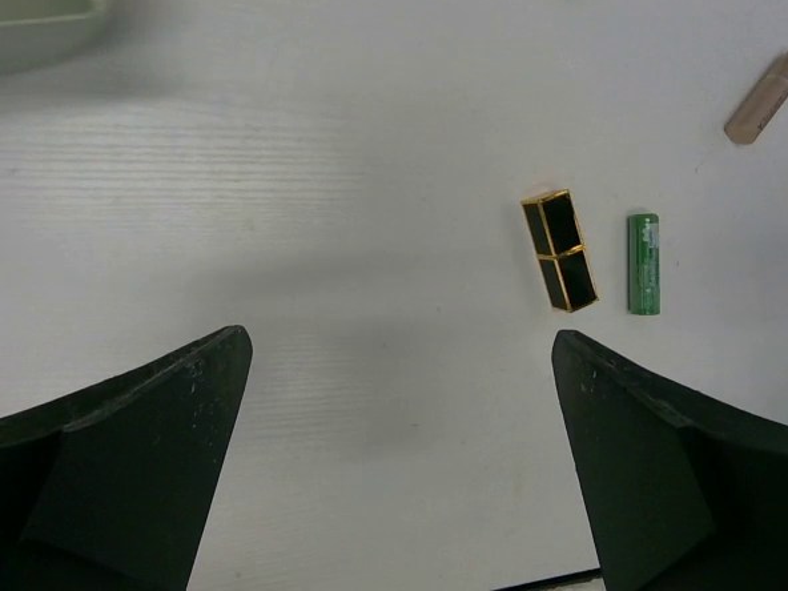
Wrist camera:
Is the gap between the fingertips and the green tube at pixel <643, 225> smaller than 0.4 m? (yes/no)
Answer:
Yes
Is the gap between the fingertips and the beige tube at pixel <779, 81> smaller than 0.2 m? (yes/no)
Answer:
No
